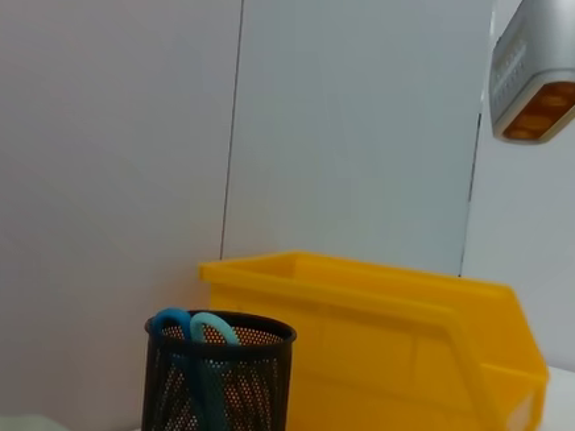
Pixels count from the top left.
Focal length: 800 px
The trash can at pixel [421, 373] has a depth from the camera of 48 cm.
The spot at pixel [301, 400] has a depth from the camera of 52 cm.
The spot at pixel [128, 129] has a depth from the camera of 53 cm.
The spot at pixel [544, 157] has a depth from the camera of 87 cm.
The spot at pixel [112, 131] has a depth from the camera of 52 cm.
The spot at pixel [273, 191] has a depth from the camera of 65 cm.
